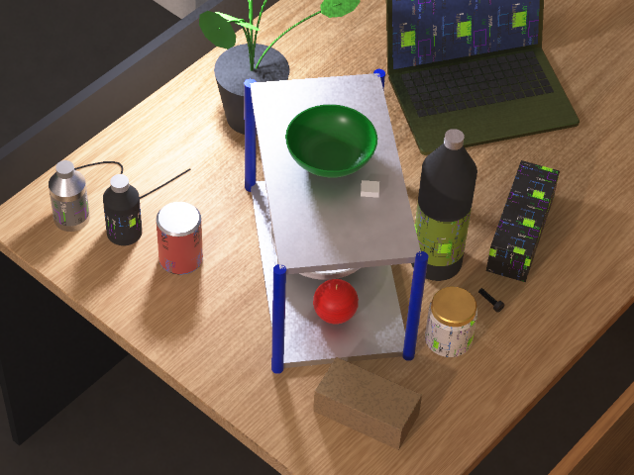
camera-to-bottle at pixel (x=122, y=212) distance (meters) = 2.62
dist the bowl at pixel (x=331, y=140) to point (x=266, y=286) (meters) = 0.29
the bowl at pixel (x=331, y=140) depth estimate (meters) = 2.50
direct distance the block at pixel (x=369, y=188)–the box at pixel (x=522, y=221) (meters) = 0.35
